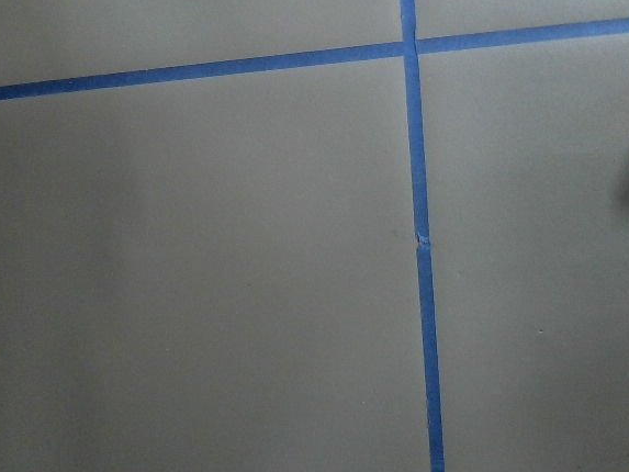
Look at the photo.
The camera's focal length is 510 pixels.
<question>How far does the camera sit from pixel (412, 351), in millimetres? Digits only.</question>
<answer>365</answer>
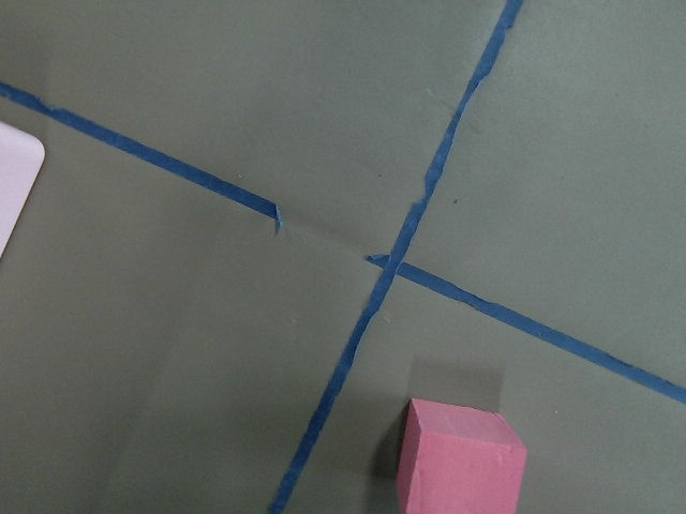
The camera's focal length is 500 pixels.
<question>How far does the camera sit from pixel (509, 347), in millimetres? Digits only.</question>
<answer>340</answer>
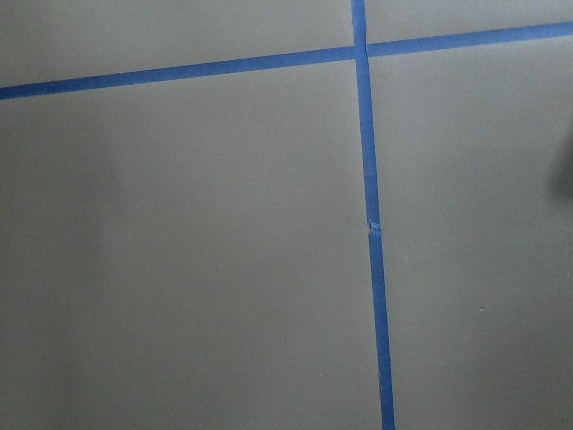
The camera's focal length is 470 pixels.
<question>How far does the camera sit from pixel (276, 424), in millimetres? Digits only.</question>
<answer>376</answer>
